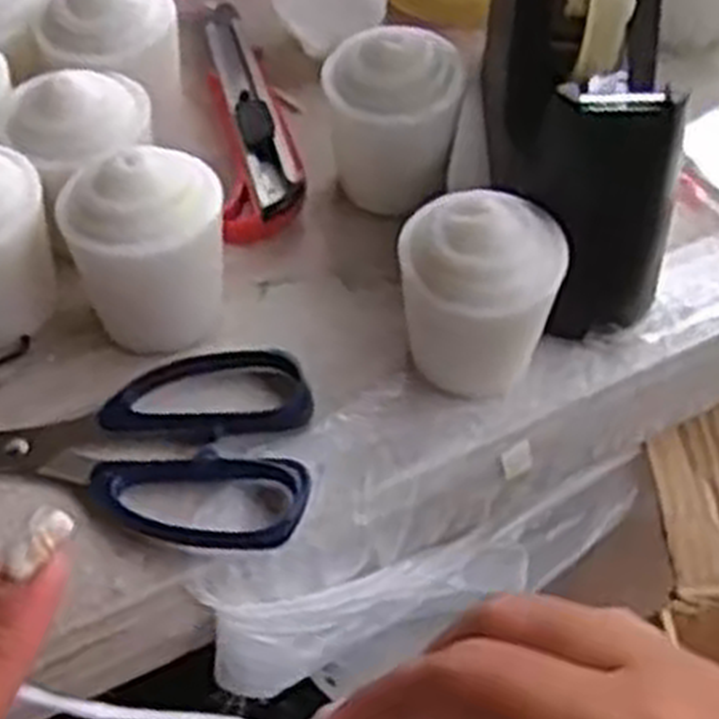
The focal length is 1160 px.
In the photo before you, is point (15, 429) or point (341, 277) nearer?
point (15, 429)

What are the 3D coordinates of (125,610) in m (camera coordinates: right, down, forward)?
(-0.080, 0.086, 0.390)

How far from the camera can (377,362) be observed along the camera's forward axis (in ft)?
1.466

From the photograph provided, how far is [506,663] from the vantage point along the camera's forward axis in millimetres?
207

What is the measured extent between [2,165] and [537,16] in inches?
8.15

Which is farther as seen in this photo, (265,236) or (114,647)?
(265,236)

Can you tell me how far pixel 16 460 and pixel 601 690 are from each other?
0.276m

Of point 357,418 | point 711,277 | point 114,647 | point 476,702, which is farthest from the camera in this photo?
point 711,277

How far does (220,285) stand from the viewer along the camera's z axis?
0.462 meters

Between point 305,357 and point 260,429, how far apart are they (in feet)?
0.122

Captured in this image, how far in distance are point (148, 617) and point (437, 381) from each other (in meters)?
0.136

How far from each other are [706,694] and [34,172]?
1.051ft

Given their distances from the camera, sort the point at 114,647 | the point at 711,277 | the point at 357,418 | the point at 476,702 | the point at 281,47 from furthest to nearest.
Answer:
the point at 281,47 > the point at 711,277 > the point at 357,418 > the point at 114,647 > the point at 476,702

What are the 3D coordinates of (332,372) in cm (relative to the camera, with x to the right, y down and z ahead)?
(-1.0, 0.5, 44.3)

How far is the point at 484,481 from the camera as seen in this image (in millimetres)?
434

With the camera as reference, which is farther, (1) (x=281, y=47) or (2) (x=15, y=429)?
(1) (x=281, y=47)

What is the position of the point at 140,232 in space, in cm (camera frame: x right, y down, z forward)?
(-7.6, -4.3, 40.8)

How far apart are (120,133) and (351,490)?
16.3 centimetres

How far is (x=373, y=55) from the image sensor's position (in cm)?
46.2

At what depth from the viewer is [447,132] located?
1.566 ft

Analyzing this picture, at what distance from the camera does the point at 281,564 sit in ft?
1.344

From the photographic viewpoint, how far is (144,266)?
1.345 ft

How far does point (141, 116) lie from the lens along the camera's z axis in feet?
1.515
